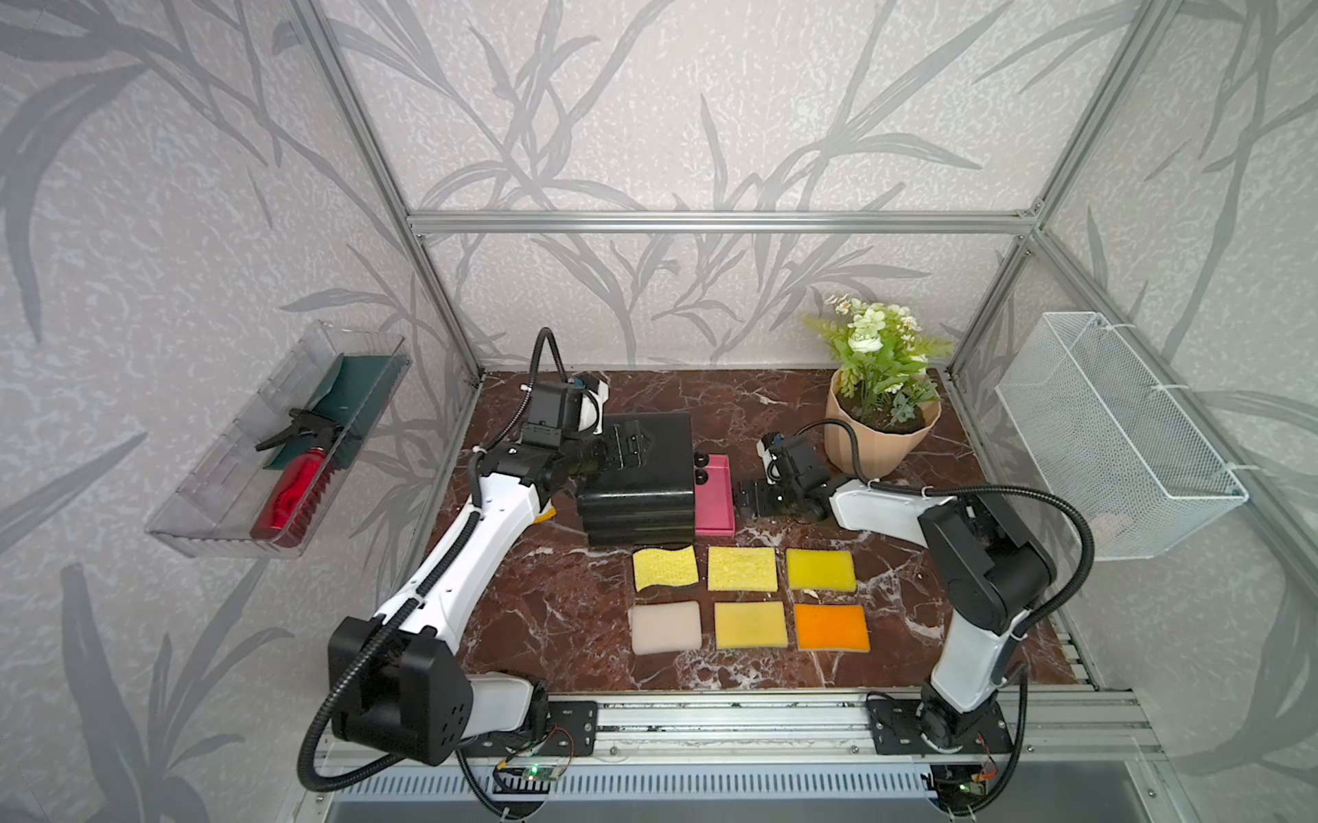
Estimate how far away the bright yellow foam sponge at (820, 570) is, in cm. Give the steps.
True span ≈ 12.1 cm
Endpoints: (786, 570), (854, 570)
Span in pixels = 854 - 786 = 68 px
Focal length ≈ 510 px
Distance from the camera = focal length · true span / span in pixels = 510 · 12.1 / 68 = 90.8 cm
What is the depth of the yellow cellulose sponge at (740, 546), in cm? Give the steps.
True span ≈ 11.9 cm
Endpoints: (707, 547), (772, 546)
Span in pixels = √((772 - 707)² + (547 - 546)²) = 65 px
Distance from the camera = focal length · true span / span in pixels = 510 · 11.9 / 65 = 93.4 cm
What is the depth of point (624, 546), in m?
0.938
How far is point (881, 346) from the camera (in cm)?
85.2
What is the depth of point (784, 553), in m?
0.930
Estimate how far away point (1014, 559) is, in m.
0.509
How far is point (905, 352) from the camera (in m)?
0.850
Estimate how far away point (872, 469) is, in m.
0.984
